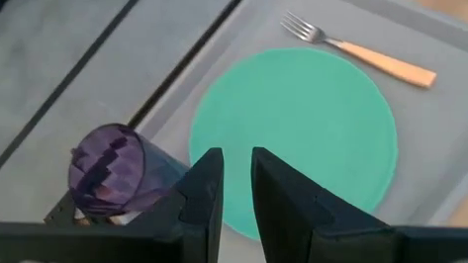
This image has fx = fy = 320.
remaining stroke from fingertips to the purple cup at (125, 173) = 210 millimetres
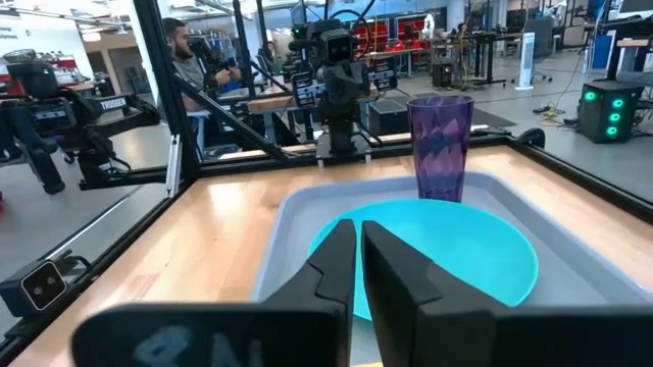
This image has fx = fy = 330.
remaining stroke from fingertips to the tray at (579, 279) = 186 millimetres
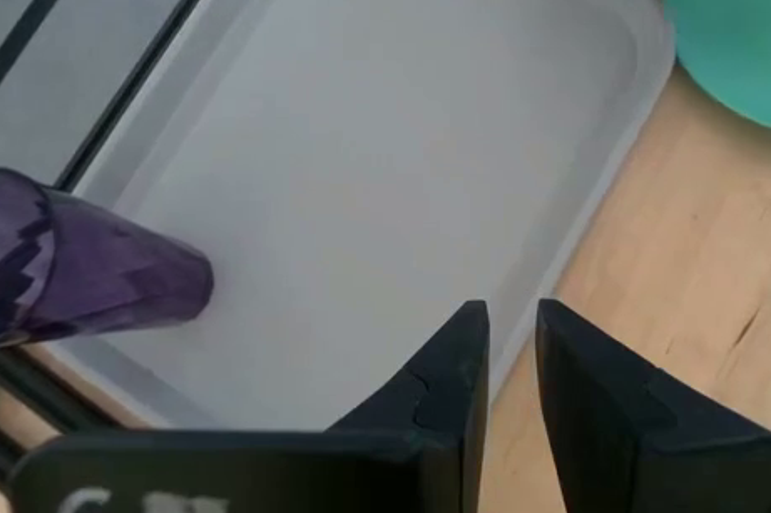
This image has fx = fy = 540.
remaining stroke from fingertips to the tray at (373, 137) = 326 millimetres
